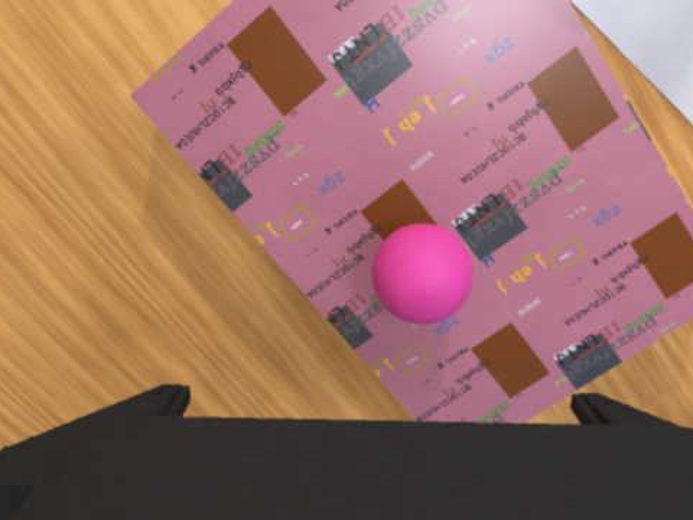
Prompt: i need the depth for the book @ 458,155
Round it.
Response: about 0.21 m

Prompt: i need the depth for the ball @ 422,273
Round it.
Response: about 0.18 m

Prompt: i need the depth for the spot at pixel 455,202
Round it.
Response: about 0.21 m

